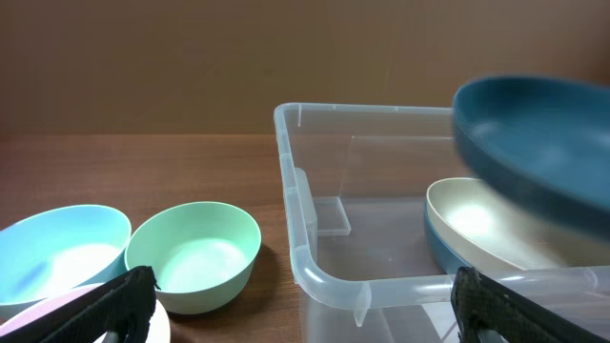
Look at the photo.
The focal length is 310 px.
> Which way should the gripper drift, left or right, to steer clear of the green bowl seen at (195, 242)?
Right.
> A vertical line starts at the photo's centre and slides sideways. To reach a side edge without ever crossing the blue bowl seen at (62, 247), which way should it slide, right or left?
Right.
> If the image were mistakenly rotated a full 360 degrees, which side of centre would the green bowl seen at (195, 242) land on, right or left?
Left.
